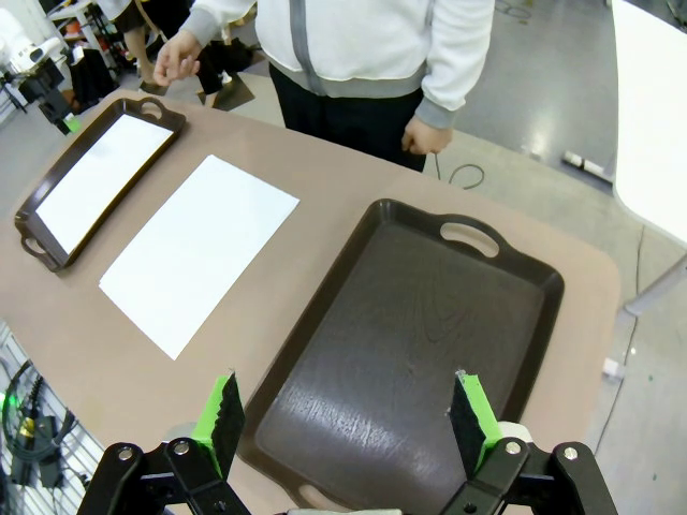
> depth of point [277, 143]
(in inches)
The camera is 25.3 inches from point [277, 143].
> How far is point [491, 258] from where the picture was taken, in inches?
Roughly 19.7 inches from the viewpoint.
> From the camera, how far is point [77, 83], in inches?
The depth is 81.8 inches.
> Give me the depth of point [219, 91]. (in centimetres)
About 213.9 centimetres.
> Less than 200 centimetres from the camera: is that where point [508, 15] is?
no
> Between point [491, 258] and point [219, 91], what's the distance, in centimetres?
Straight line: 218.1 centimetres.
